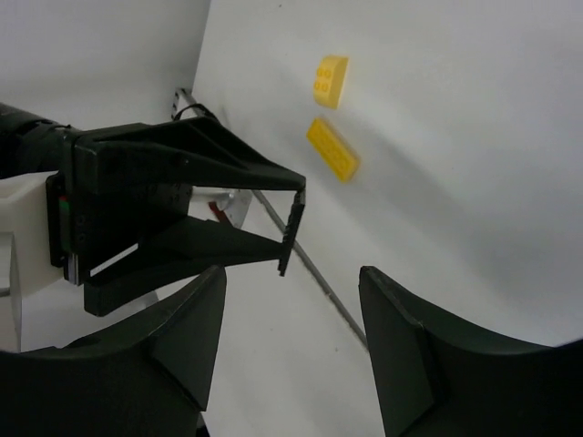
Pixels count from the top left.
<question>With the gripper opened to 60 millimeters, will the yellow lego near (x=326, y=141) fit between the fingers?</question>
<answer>yes</answer>
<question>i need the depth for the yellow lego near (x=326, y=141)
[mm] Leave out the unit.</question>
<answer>460</answer>
